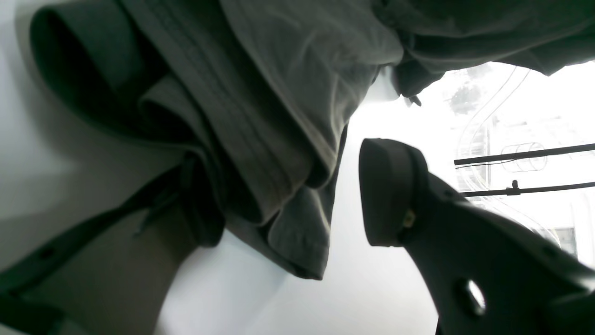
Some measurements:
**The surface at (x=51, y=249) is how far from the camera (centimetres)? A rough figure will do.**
5 centimetres

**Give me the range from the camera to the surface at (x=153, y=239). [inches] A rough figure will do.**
3 inches

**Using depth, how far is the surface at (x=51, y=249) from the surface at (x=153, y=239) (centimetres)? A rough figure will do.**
2 centimetres

